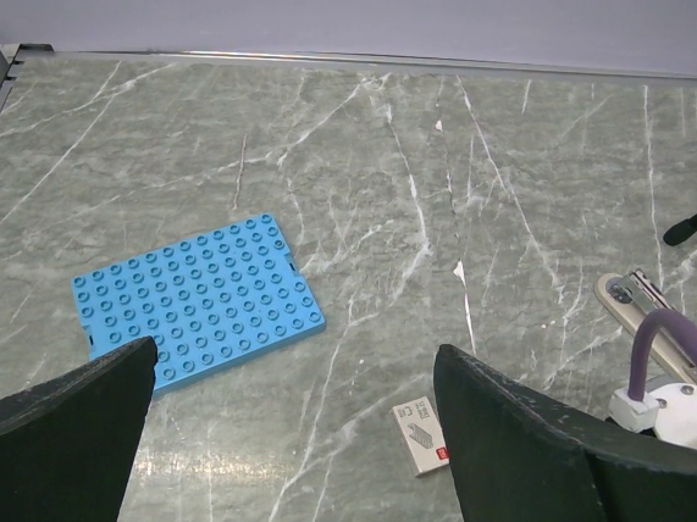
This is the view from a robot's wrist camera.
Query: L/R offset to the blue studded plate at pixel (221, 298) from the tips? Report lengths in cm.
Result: left: 7.7 cm
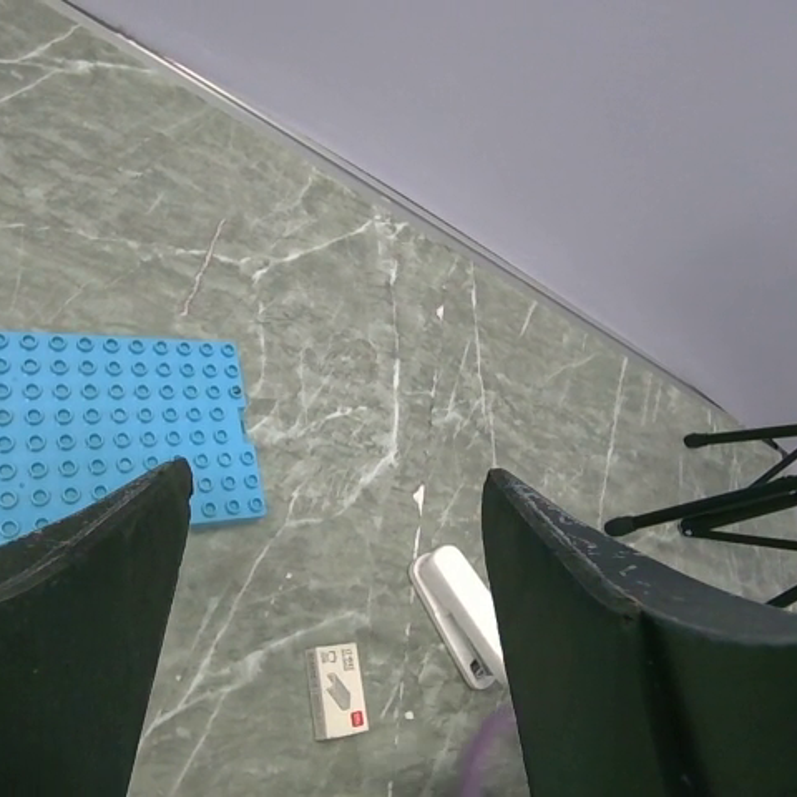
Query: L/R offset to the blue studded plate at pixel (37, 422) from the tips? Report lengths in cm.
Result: left: 18.1 cm
